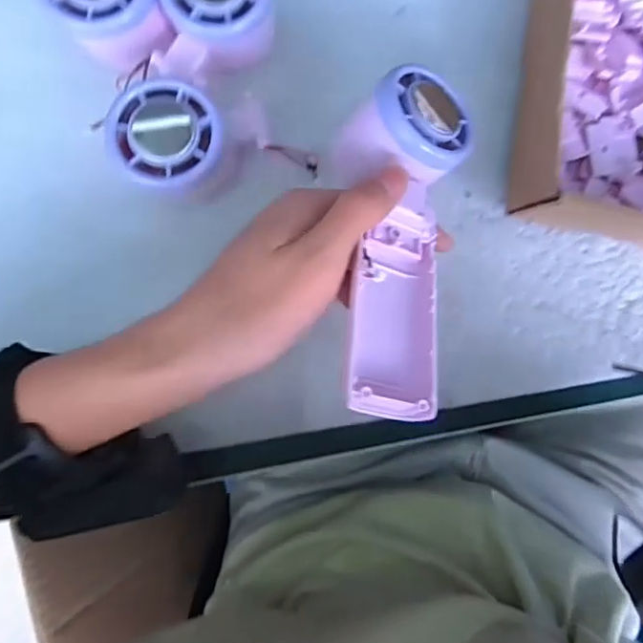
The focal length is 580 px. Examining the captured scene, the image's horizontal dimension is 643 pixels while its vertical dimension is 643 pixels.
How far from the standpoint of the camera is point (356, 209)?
9.56 inches

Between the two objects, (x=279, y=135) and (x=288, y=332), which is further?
(x=279, y=135)

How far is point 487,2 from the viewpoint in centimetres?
33.4

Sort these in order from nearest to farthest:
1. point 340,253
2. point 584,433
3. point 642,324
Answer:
point 340,253 < point 642,324 < point 584,433

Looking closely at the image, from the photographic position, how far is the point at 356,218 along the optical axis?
24.2cm

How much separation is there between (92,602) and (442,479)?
0.268 meters

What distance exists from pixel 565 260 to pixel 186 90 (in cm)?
23.2

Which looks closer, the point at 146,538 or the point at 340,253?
the point at 340,253

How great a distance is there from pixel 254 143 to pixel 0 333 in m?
0.177

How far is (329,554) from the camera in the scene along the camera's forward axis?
1.555ft

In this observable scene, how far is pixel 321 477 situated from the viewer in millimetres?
509

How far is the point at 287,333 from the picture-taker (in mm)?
242

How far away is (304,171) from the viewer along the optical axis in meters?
0.332

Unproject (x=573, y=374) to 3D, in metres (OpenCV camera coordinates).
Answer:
(0.151, 0.031, 0.339)

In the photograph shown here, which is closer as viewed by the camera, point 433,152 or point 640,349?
point 433,152

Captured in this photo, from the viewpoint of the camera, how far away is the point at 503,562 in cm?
43.5

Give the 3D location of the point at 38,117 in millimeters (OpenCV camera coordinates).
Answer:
(-170, -127, 368)

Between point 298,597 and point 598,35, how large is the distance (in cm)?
40.6

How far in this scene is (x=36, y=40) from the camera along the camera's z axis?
1.193 feet

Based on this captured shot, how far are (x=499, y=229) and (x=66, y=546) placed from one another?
38.4 centimetres

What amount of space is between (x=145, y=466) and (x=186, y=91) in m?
0.182

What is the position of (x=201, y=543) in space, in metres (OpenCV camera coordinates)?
(-0.103, 0.194, 0.582)

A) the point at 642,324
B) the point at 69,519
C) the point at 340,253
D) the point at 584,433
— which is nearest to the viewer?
the point at 340,253
